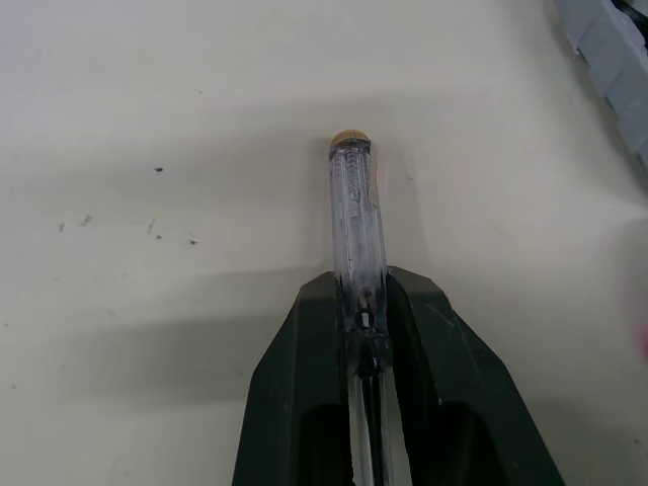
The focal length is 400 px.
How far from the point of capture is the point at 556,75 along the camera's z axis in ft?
0.424

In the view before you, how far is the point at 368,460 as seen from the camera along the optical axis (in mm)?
78

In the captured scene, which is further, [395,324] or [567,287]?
[567,287]

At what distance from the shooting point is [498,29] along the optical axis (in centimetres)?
14.0

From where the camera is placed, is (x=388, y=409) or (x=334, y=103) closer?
(x=388, y=409)

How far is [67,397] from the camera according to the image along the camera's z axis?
90 millimetres

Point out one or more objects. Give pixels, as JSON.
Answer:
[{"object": "clear-handled screwdriver", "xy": [354, 208]}]

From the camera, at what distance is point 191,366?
9.3 cm

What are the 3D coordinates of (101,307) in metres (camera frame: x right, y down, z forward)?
(-0.056, 0.016, 0.099)

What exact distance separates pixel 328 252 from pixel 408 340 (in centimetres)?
4.0

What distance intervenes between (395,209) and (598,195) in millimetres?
58

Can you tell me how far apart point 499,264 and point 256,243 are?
0.064 meters

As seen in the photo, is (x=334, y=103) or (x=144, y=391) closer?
(x=144, y=391)

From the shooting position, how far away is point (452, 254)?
0.347 ft

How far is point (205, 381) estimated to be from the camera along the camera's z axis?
0.092 m

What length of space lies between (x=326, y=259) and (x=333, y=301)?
1.10 inches

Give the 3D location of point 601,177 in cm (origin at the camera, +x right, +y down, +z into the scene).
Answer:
(8.0, -1.9, 11.4)

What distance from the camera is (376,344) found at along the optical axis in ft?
0.272
